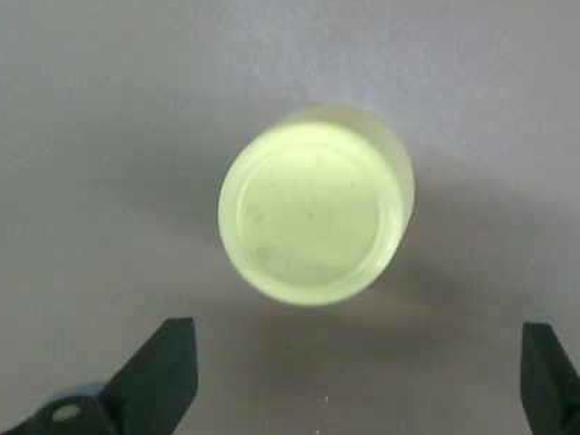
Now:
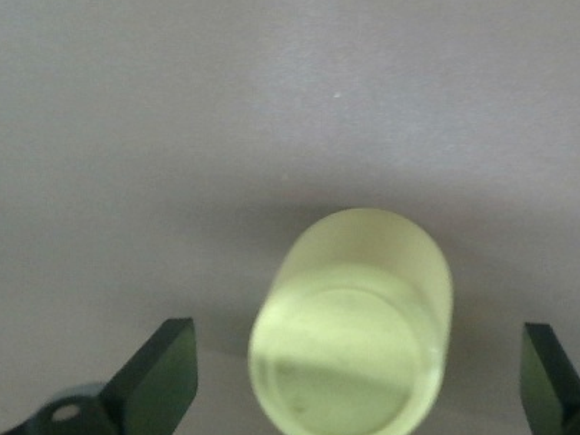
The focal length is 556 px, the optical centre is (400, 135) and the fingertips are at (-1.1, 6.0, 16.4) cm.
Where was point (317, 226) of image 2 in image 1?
[290, 114]
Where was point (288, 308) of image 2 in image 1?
[258, 160]
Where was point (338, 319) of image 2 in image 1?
[306, 174]
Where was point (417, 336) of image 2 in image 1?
[382, 191]
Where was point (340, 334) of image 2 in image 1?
[307, 188]
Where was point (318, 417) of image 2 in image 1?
[282, 263]
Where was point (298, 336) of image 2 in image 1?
[266, 187]
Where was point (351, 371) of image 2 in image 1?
[316, 222]
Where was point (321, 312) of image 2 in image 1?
[290, 166]
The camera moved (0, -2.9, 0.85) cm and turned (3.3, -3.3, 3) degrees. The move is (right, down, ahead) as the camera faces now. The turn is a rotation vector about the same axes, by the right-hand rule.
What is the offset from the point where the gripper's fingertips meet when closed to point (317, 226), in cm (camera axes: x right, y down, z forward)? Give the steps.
Same point in image 1: (290, 114)
Lens distortion: small
Without the rotation = (290, 114) rotated by (-3.3, 3.3, -3) degrees = (323, 151)
Parallax in y = 151 − 226 = -75 px
Pixels from centre = 151 − 135 = 16 px
Depth = (focal length × move down − pixels from centre × move ahead) ÷ parallax = (556 × (-2.9) − 16 × 0.85) ÷ (-75) = (-1612.4 − 13.6) ÷ (-75) = -1626 ÷ (-75) = 21.7 cm
Right of the camera = (x − centre x) × depth ÷ focal length = (317 − 400) × 21.7 ÷ 556 = -3.2 cm
Down from the camera = (y − centre y) × depth ÷ focal length = (226 − 135) × 21.7 ÷ 556 = 3.6 cm
Offset = (right, down, depth) − fingertips = (-3.2, 3.6, 21.7) − (-1.1, 6.0, 16.4) = (-2.1, -2.4, 5.3) cm
Would closing now pinch that exact spot? no
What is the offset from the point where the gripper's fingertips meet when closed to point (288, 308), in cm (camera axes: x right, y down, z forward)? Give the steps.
Same point in image 1: (258, 160)
Lens distortion: small
Without the rotation = (258, 160) rotated by (-3.3, 3.3, -3) degrees = (293, 198)
Parallax in y = 198 − 308 = -110 px
Pixels from centre = 198 − 135 = 63 px
Depth = (focal length × move down − pixels from centre × move ahead) ÷ parallax = (556 × (-2.9) − 63 × 0.85) ÷ (-110) = (-1612.4 − 53.55) ÷ (-110) = -1665.95 ÷ (-110) = 15.1 cm
Right of the camera = (x − centre x) × depth ÷ focal length = (288 − 400) × 15.1 ÷ 556 = -3.0 cm
Down from the camera = (y − centre y) × depth ÷ focal length = (308 − 135) × 15.1 ÷ 556 = 4.7 cm
Offset = (right, down, depth) − fingertips = (-3.0, 4.7, 15.1) − (-1.1, 6.0, 16.4) = (-1.9, -1.3, -1.3) cm
Would closing now pinch that exact spot? maybe
